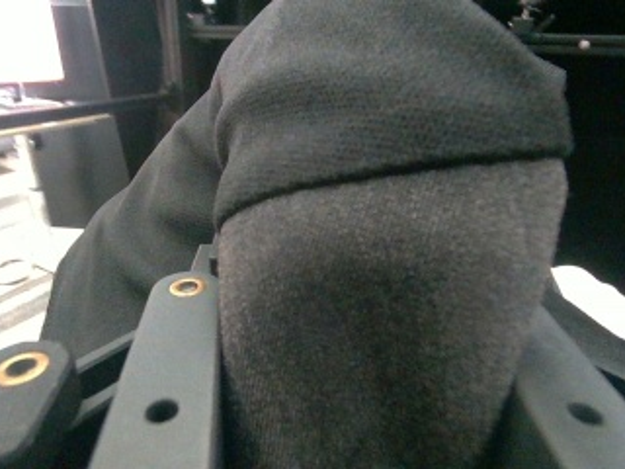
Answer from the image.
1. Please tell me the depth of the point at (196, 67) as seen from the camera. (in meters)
1.520 meters
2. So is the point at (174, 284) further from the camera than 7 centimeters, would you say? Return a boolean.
True
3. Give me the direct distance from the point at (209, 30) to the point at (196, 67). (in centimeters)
14.5 centimeters
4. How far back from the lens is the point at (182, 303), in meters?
0.077 meters
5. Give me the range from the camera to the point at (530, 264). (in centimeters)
5.7 centimeters
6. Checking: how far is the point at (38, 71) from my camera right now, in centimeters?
165.2 centimeters
